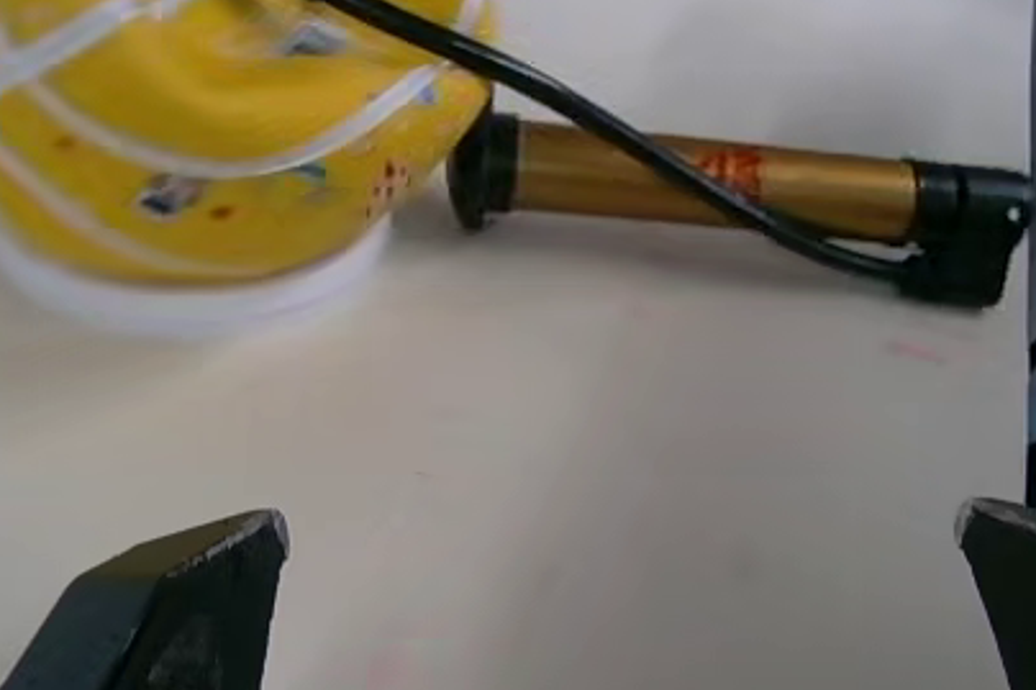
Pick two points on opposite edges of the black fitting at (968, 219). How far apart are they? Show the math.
Physical span ≈ 4.3 cm
Endpoints: (959, 306), (974, 168)
Span in pixels = √((974 - 959)² + (306 - 168)²) = 139 px
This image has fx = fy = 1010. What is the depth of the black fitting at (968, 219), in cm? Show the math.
Distance from the camera = focal length × physical span / span in pixels = 1010 × 4.3 / 139 = 31.2 cm
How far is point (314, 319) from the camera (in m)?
0.27
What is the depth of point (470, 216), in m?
0.31
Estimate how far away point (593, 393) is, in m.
0.26
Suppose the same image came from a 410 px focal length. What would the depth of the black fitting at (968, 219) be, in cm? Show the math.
Distance from the camera = focal length × physical span / span in pixels = 410 × 4.3 / 139 = 12.7 cm
